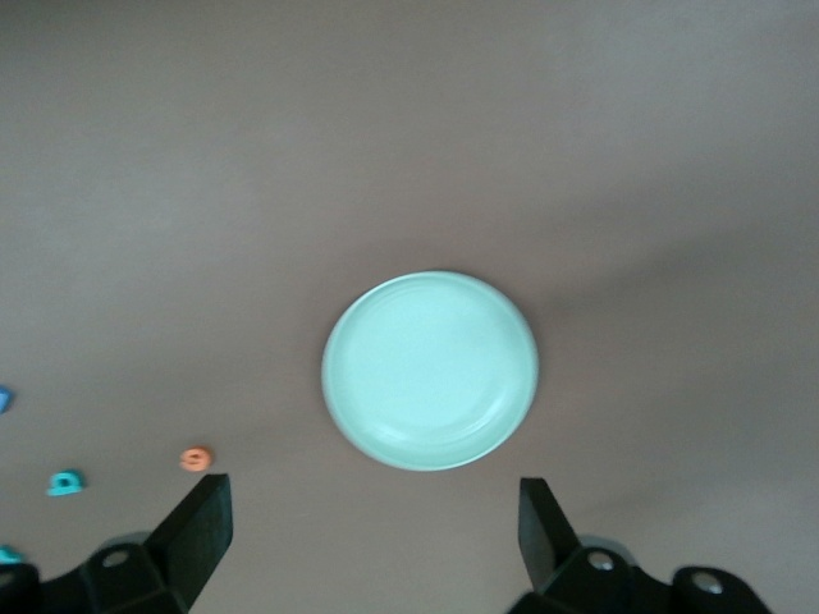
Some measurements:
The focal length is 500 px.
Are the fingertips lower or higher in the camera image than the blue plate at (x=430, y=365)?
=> Lower.
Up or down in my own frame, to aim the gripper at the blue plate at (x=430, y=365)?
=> Down.
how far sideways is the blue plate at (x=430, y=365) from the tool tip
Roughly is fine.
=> Right 3 centimeters.
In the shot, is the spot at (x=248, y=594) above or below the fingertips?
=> Below.
